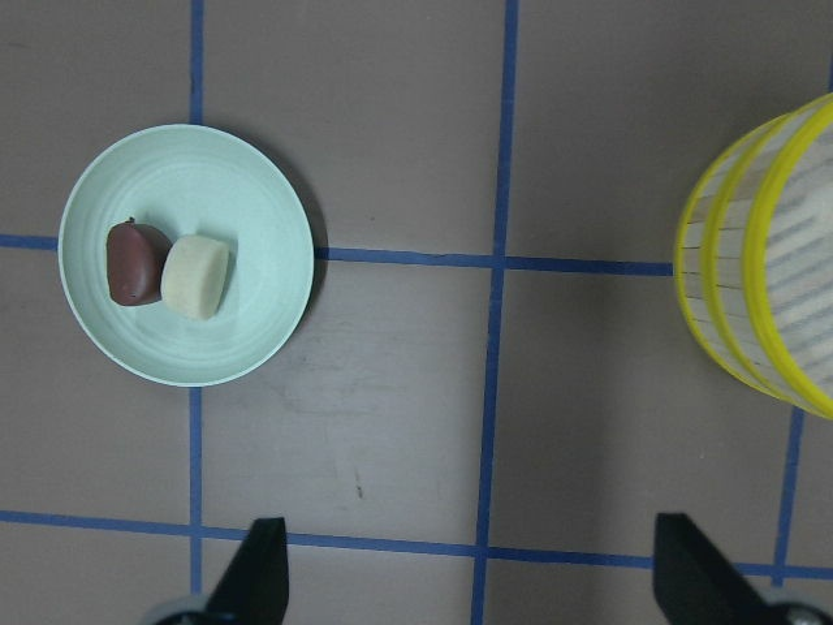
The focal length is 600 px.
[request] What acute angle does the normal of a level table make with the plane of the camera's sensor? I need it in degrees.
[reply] 83
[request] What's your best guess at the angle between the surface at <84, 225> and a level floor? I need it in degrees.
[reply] 49
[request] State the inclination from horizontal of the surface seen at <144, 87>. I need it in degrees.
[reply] 0
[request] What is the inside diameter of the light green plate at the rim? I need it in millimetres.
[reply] 191
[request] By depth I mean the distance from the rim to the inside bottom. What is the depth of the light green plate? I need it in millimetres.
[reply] 23
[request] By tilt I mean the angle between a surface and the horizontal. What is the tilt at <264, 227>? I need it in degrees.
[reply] 2
